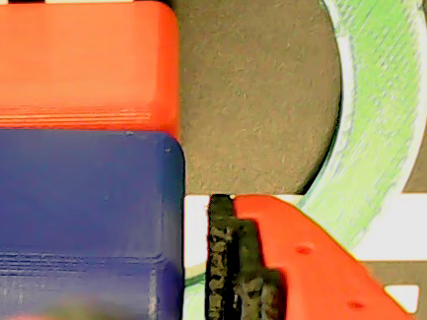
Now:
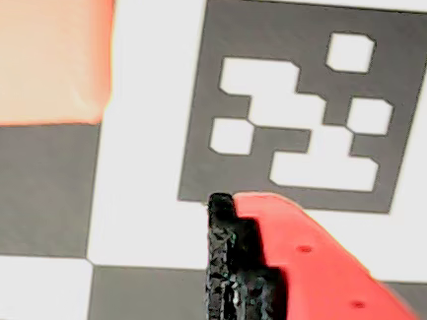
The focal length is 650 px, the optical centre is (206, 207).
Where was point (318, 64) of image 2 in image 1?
out of view
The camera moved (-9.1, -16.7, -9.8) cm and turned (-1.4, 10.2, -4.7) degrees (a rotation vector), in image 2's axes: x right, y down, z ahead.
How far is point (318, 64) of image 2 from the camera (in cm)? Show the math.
Match in image 1: out of view, so can't triangulate
Depth: about 8.7 cm
